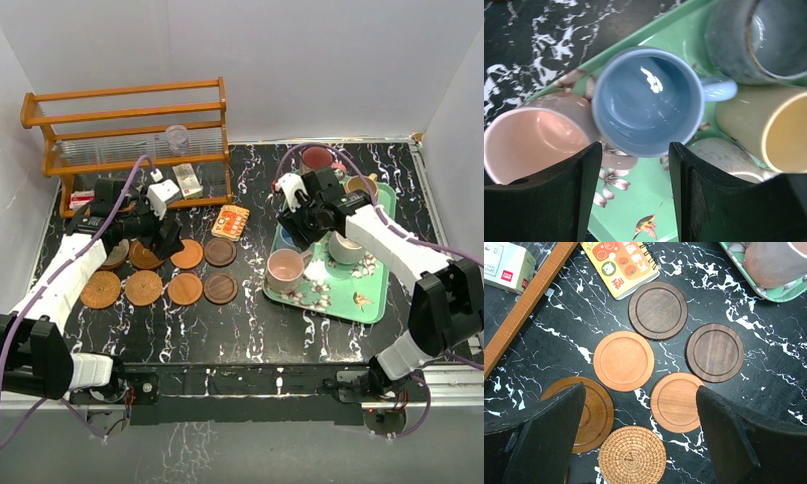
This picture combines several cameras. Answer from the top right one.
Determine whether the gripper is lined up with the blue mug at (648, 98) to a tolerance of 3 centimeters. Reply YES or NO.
NO
